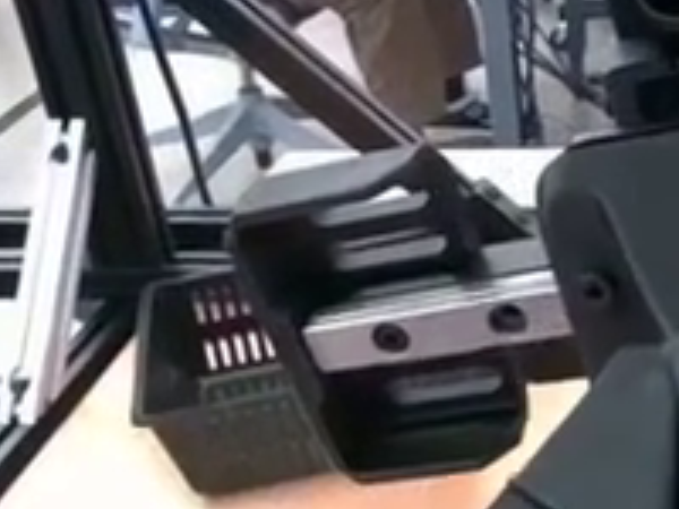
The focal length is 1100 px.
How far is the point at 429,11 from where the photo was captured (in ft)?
7.014

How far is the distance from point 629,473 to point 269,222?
0.114m

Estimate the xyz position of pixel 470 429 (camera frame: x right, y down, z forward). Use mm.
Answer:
(23, 30, 192)

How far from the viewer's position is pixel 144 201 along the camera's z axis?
611mm

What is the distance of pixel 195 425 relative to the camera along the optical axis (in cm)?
45.3

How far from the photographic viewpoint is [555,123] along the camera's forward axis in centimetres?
212.3

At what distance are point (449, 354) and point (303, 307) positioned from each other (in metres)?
0.026

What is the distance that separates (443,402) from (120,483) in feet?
1.100

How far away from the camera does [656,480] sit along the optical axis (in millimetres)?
74

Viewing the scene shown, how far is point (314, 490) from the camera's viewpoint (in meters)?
0.475

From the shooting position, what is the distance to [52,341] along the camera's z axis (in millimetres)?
571

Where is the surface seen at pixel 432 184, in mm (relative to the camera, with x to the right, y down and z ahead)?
(15, -11, 173)

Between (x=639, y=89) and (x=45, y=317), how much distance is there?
0.450 metres

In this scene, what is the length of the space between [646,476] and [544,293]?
3.73 inches

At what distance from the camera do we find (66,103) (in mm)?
587

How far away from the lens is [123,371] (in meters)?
0.583

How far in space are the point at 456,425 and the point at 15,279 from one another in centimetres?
51.4

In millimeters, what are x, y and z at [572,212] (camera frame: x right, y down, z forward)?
(31, -6, 145)
